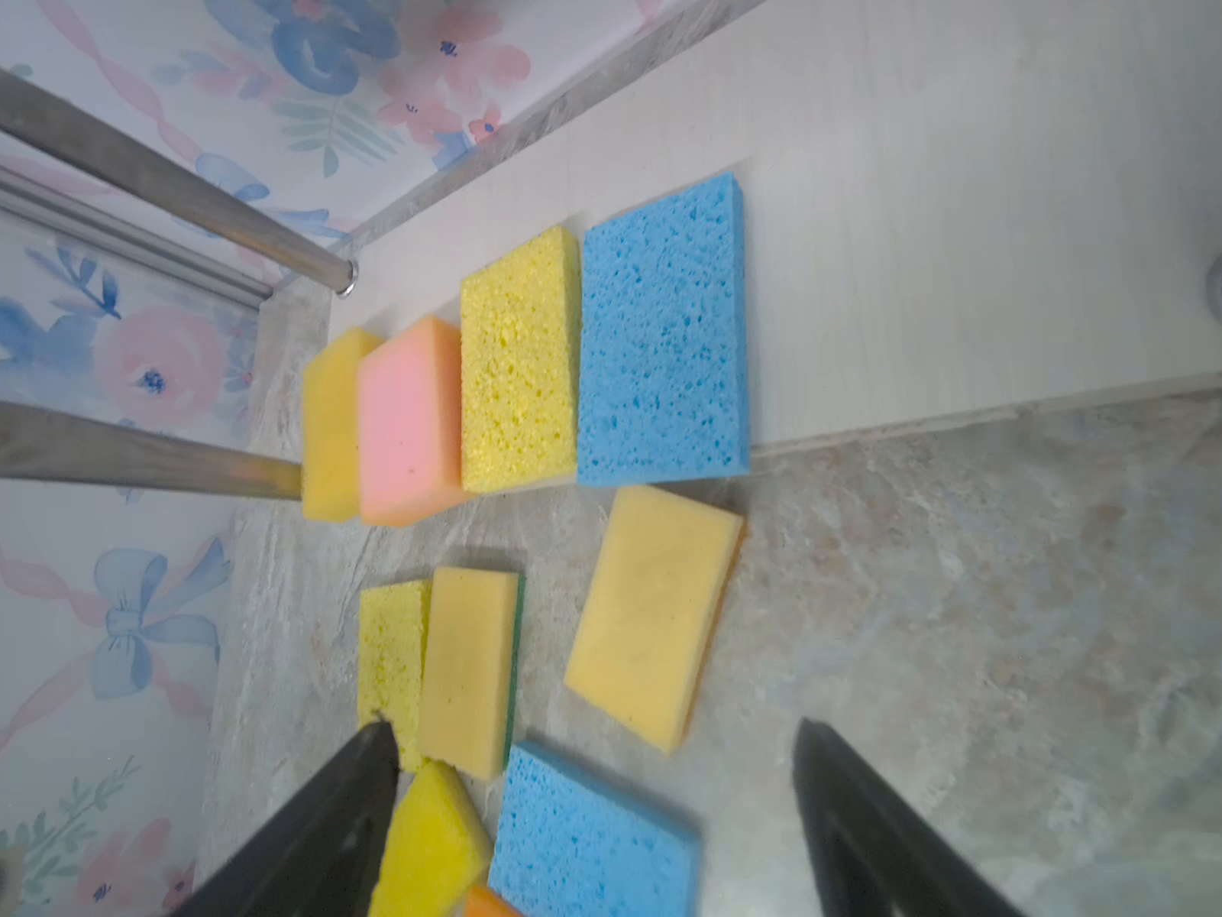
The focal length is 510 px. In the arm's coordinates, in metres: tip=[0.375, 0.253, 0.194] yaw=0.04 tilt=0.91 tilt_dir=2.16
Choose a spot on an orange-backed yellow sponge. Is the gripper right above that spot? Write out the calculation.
Orange-backed yellow sponge: pixel (330, 377)
Going straight down, the gripper lands at: (805, 663)
Gap right in the picture ≈ -0.271 m
Gap up in the picture ≈ 0.168 m
Picture right, in the arm's axes = (cos(yaw), sin(yaw)) = (cos(0.04), sin(0.04)) = (0.999, 0.040)
Picture up, in the arm's axes = (-sin(yaw), cos(yaw)) = (-0.040, 0.999)
Move = gap right * picture right + gap up * picture up = -0.271 * (0.999, 0.040) + 0.168 * (-0.040, 0.999) = (-0.277, 0.157) m
Target = tip + move = (0.375, 0.253) + (-0.277, 0.157) = (0.098, 0.410) m
Length of the move = sqrt((-0.277)^2 + 0.157^2) = 0.318 m
Lined up (within 0.02 m)? 0.318 >= 0.02, so no
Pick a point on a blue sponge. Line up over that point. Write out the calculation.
Blue sponge: pixel (661, 403)
Going straight down, the gripper lands at: (805, 663)
Gap right in the picture ≈ -0.030 m
Gap up in the picture ≈ 0.102 m
Picture right, in the arm's axes = (cos(yaw), sin(yaw)) = (cos(0.04), sin(0.04)) = (0.999, 0.040)
Picture up, in the arm's axes = (-sin(yaw), cos(yaw)) = (-0.040, 0.999)
Move = gap right * picture right + gap up * picture up = -0.030 * (0.999, 0.040) + 0.102 * (-0.040, 0.999) = (-0.034, 0.101) m
Target = tip + move = (0.375, 0.253) + (-0.034, 0.101) = (0.341, 0.354) m
Length of the move = sqrt((-0.034)^2 + 0.101^2) = 0.107 m
Lined up to begin with (within 0.02 m)? 0.107 >= 0.02, so no
